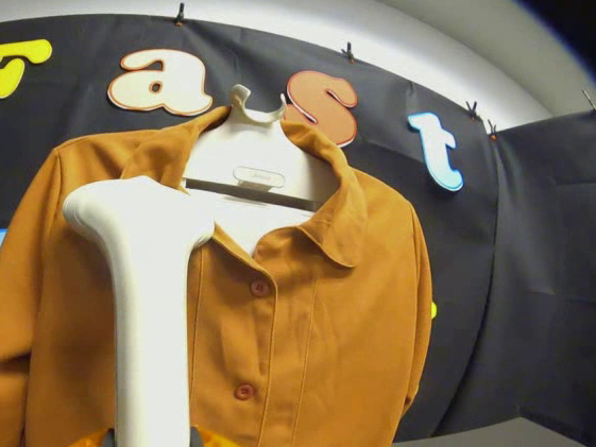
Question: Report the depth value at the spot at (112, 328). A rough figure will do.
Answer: The camera is 21 centimeters from the spot at (112, 328).

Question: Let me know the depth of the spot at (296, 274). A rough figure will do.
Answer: About 29 centimeters from the camera.

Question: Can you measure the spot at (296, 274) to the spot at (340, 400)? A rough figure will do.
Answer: I'd say 14 centimeters.

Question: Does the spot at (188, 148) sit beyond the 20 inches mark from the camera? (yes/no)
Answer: no

